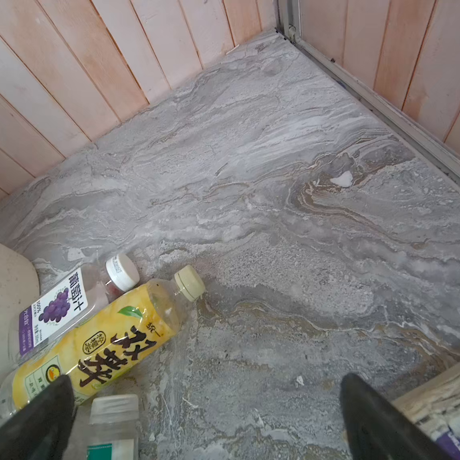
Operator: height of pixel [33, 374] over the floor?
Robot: 62mm
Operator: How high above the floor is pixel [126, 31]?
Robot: 91mm
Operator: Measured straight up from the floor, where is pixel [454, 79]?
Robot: 16mm
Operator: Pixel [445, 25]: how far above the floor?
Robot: 54mm
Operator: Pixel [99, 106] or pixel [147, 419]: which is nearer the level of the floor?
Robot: pixel [147, 419]
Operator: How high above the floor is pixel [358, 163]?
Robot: 0mm
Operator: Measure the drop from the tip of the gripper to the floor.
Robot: 162mm
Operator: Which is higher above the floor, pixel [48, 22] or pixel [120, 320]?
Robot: pixel [48, 22]
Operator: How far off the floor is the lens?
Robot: 262mm
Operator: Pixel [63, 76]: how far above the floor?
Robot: 89mm
